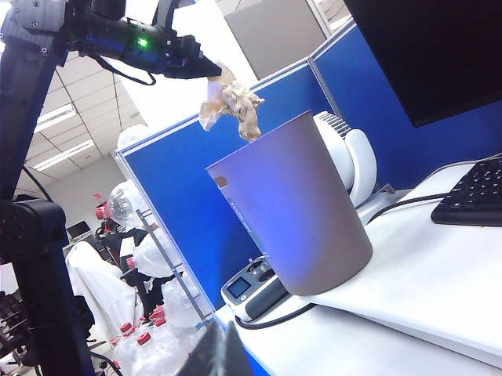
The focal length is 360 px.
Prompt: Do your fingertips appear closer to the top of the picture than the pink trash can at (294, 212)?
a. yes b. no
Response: b.

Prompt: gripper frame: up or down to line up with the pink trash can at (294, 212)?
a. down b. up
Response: a.

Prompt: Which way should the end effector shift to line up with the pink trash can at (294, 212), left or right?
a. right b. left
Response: a.

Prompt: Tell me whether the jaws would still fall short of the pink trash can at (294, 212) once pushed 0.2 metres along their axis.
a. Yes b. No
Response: a.

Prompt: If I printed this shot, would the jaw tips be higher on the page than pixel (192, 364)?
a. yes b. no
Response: a.

